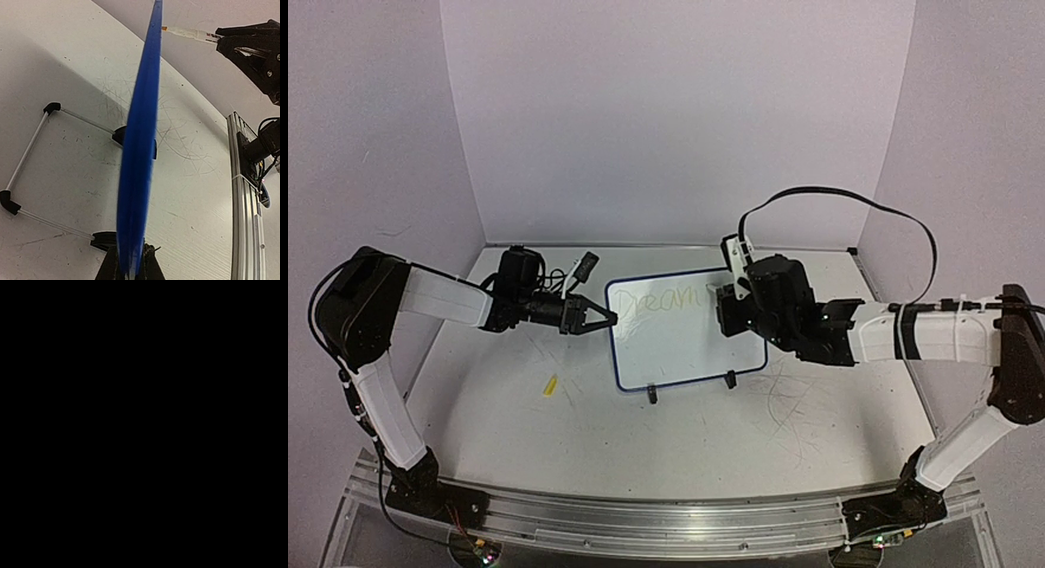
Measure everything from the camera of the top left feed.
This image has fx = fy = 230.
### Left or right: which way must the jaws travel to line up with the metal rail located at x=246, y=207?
right

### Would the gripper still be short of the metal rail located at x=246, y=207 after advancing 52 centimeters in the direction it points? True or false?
false

